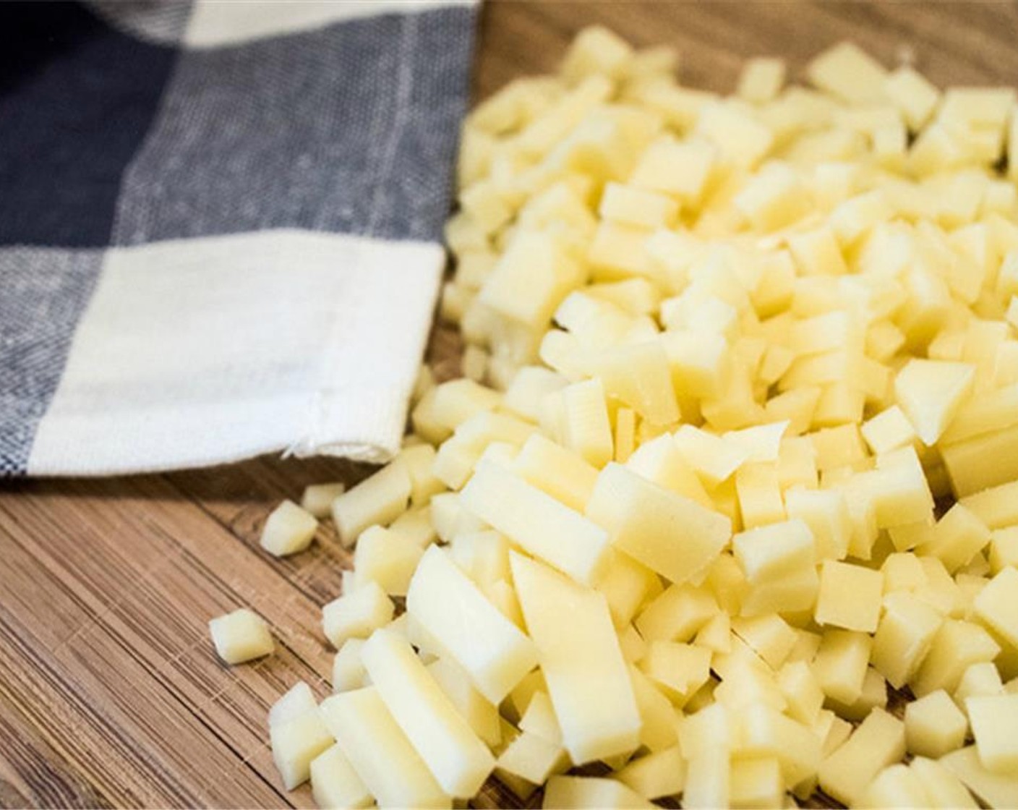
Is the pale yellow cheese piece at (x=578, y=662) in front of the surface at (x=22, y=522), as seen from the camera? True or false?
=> true
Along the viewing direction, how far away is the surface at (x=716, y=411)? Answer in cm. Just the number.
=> 26.0
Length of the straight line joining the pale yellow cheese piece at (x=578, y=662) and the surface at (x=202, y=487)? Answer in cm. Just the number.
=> 7.1
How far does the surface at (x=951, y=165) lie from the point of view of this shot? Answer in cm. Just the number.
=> 30.4
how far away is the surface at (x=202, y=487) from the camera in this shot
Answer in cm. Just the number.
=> 27.5
